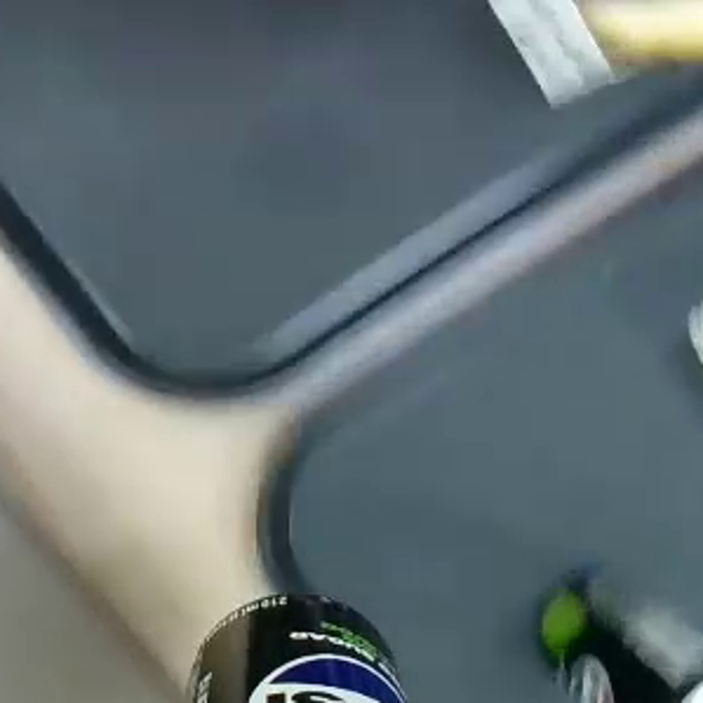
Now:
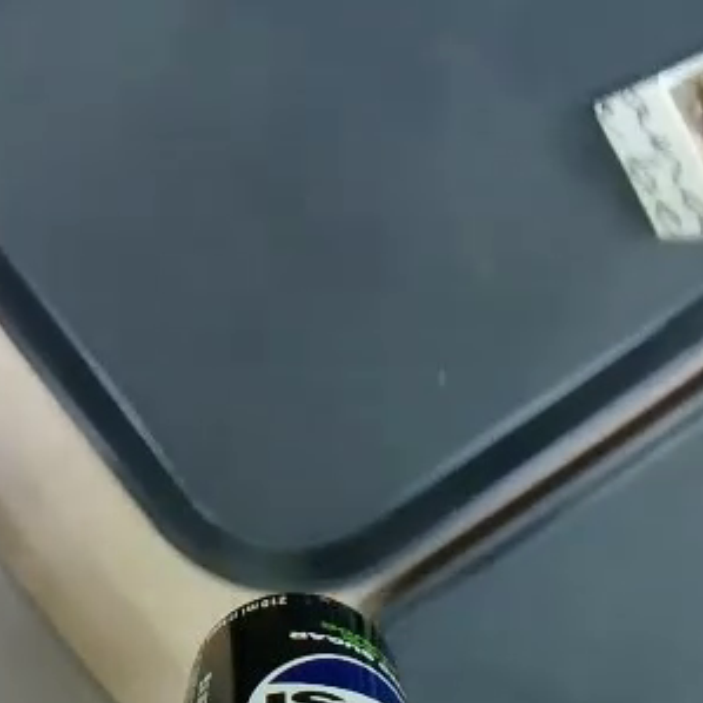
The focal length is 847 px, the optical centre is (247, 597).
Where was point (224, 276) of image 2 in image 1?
[147, 120]
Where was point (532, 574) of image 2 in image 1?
[446, 399]
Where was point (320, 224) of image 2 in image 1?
[234, 75]
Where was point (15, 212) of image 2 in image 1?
out of view
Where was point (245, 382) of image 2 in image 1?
[167, 214]
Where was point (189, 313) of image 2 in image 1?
[115, 153]
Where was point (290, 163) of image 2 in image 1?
[207, 25]
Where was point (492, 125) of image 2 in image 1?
out of view
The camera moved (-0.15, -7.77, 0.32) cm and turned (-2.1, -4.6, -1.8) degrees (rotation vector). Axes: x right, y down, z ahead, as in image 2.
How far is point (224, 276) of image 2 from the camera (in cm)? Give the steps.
Same point in image 1: (147, 120)
Lens distortion: too large to triangulate
Estimated depth ≈ 26.5 cm
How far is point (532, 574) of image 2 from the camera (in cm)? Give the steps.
Same point in image 1: (446, 399)
Lens distortion: too large to triangulate
Estimated depth ≈ 30.6 cm
